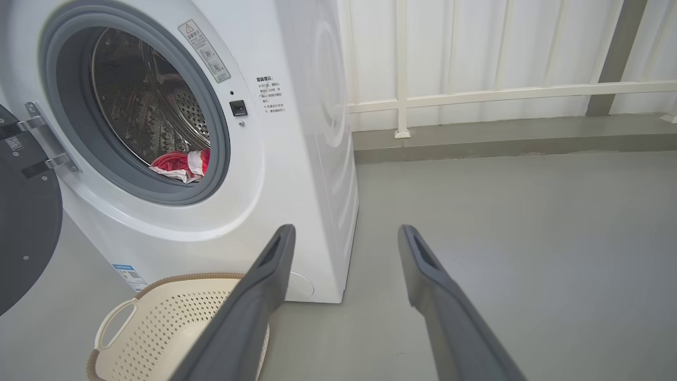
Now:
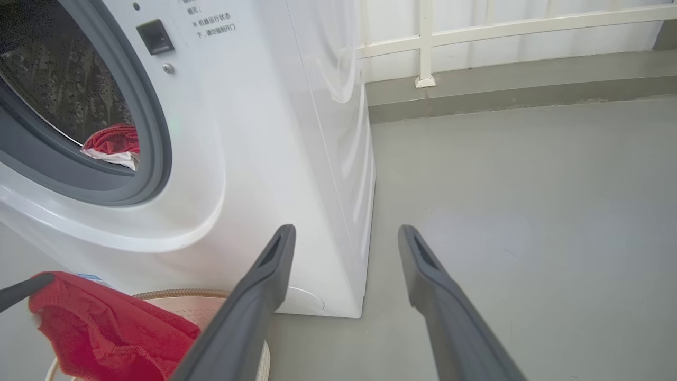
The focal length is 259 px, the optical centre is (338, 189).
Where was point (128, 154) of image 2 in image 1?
[183, 171]
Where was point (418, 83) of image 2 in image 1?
[396, 135]
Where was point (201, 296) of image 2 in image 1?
[221, 280]
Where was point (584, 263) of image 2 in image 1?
[509, 270]
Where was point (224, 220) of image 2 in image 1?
[253, 216]
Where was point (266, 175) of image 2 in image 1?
[287, 186]
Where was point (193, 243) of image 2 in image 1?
[226, 235]
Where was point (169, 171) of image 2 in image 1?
[221, 183]
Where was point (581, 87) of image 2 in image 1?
[523, 143]
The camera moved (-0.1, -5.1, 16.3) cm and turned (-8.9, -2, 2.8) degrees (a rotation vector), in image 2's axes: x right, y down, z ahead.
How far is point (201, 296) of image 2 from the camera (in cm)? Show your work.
Match in image 1: (221, 280)
Lens distortion: small
With the camera's turn undone = (221, 280) rotated by (8.9, 2, -2.8) degrees = (240, 241)
Disparity in y = 241 - 296 = -55 px
Pixels from centre = 241 - 189 = 52 px
Depth = (focal length × move down - pixels from centre × move ahead) / disparity = (259 × (-5.1) - 52 × 16.3) / (-55) = (-1320.9 - 847.6) / (-55) = -2168.5 / (-55) = 39.4 cm
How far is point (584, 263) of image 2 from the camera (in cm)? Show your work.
Match in image 1: (509, 270)
Lens distortion: too large to triangulate
Depth ≈ 42.1 cm
